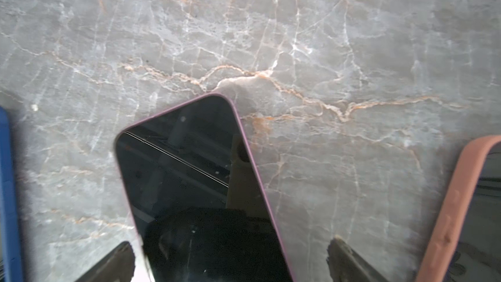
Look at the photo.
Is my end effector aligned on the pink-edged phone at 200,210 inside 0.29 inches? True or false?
False
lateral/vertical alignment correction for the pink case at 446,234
Right 4 inches, up 0 inches
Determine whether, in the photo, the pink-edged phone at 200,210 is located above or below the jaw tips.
Above
